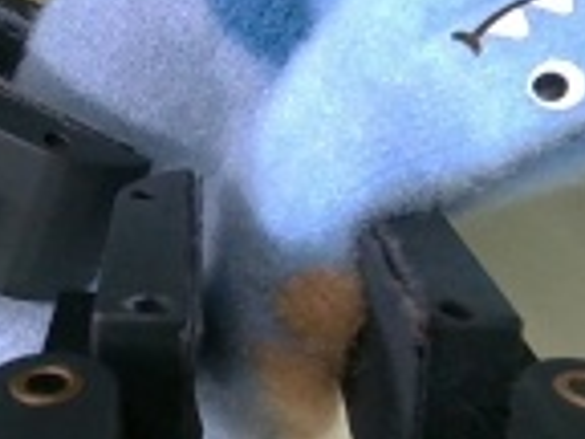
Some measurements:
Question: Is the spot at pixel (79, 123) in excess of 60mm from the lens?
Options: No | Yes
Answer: Yes

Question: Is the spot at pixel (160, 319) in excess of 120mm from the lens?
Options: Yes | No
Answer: No

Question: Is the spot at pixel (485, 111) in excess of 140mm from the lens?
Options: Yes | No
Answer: No

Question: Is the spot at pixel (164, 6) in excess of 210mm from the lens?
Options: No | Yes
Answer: No

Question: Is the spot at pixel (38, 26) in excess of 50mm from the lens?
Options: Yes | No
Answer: Yes

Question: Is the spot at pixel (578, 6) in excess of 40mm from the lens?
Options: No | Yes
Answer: Yes

